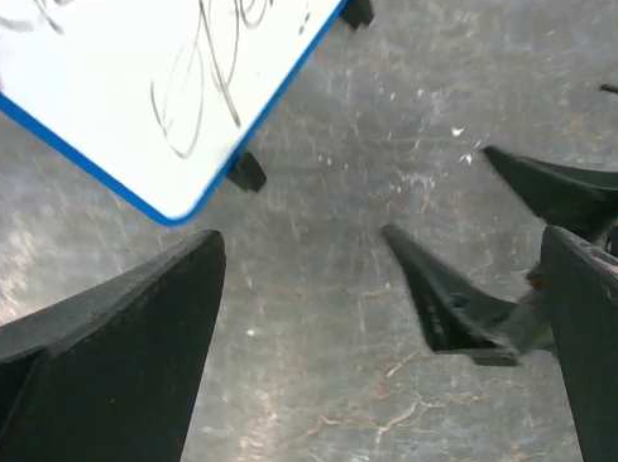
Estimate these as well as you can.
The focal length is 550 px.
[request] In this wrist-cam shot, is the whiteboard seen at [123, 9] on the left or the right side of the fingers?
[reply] left
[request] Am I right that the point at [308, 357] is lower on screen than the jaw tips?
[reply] yes
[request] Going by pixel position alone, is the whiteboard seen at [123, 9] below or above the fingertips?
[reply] above
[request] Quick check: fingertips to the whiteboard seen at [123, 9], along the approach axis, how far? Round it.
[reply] 6 inches
